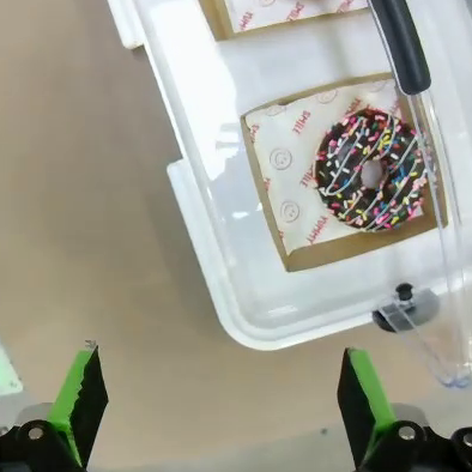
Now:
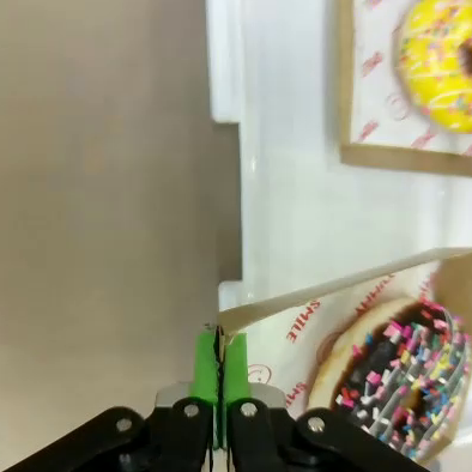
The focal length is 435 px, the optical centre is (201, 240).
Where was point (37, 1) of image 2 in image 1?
[1, 20]
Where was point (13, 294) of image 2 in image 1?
[31, 230]
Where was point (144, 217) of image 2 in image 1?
[107, 138]
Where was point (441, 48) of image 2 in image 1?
out of view
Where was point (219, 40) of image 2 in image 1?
out of view
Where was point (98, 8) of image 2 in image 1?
[40, 10]
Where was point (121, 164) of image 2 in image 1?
[81, 105]
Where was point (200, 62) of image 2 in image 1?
[114, 19]
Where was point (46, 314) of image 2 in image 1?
[57, 240]
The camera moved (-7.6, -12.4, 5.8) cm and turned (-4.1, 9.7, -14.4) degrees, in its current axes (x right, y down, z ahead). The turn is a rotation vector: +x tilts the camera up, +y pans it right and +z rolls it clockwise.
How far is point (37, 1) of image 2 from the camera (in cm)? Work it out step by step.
Match in image 1: (1, 20)
Lens distortion: too large to triangulate
Estimated depth ≈ 23.4 cm
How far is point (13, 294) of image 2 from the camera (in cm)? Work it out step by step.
Match in image 1: (31, 230)
Lens distortion: too large to triangulate
Estimated depth ≈ 30.0 cm
